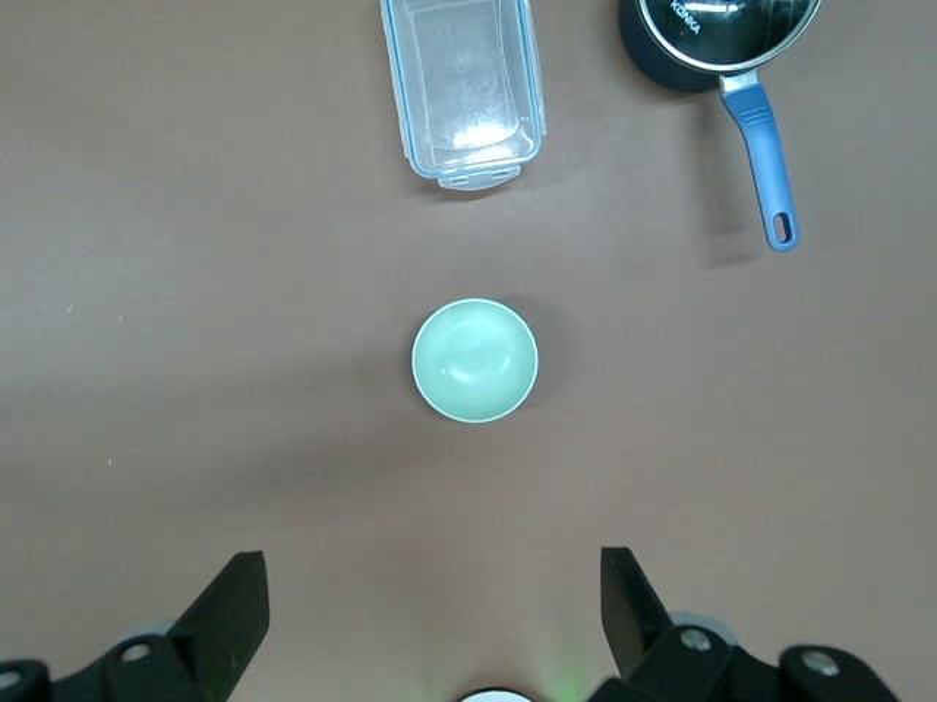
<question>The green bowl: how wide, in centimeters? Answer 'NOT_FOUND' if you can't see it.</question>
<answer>13.7</answer>
